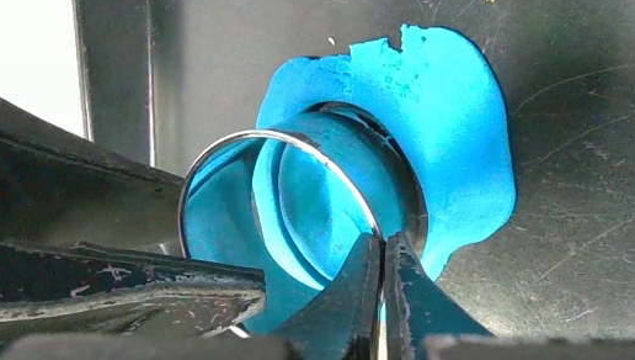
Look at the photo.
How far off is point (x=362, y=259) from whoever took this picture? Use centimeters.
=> 11.9 cm
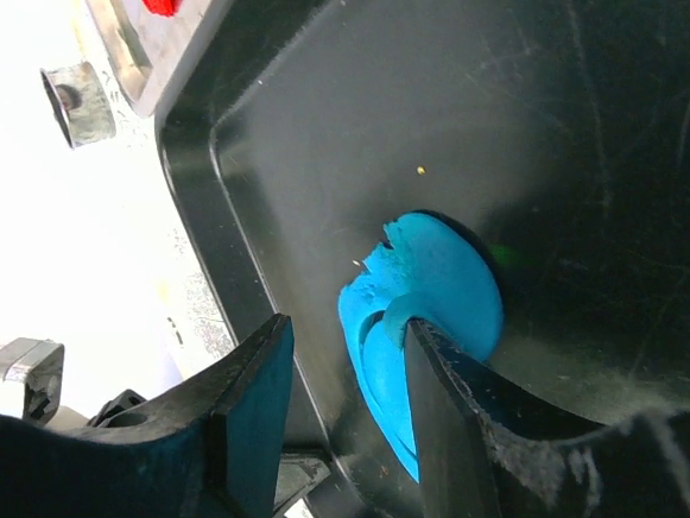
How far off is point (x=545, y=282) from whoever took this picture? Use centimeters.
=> 12.0 cm
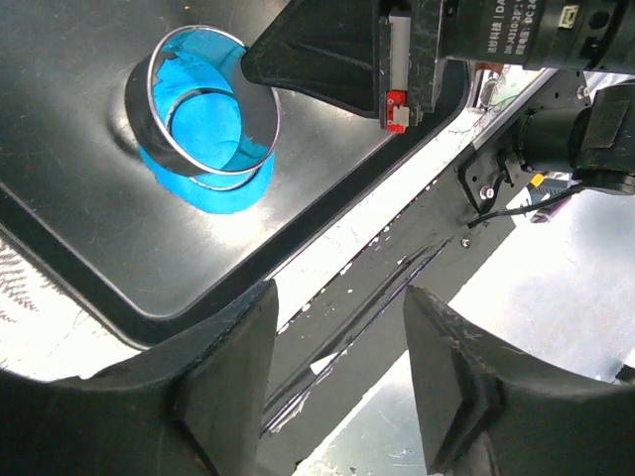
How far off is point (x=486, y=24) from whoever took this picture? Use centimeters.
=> 14.6 cm
